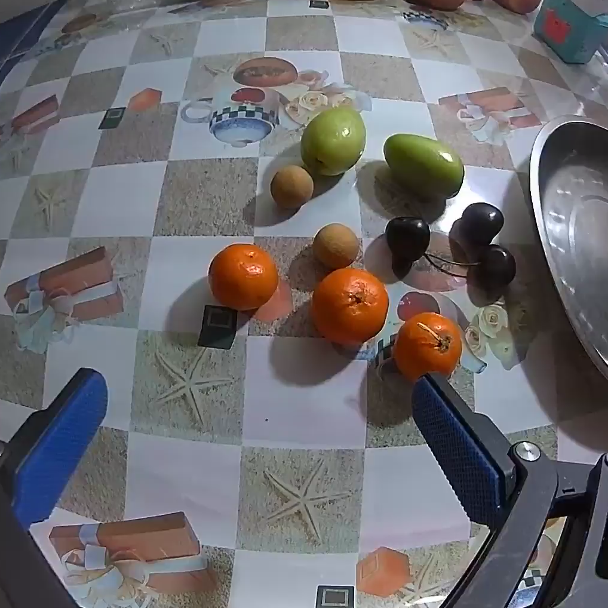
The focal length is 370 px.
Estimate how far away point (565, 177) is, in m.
0.218
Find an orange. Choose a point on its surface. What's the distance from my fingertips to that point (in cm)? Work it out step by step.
Where the fingertips would meet: pixel (255, 359), depth ≈ 13.1 cm
Orange: pixel (244, 278), depth ≈ 18.6 cm
Ahead = object depth − fingertip depth = 18.6 − 13.1 = 5.5 cm
Right of the fingertips ≈ -0.5 cm
Down from the fingertips ≈ -2.7 cm
Total distance = √(ahead² + right² + down²) = √(5.5² + (-0.5)² + (-2.7)²) = 6.1 cm
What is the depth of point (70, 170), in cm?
26.5
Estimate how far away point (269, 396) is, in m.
0.190
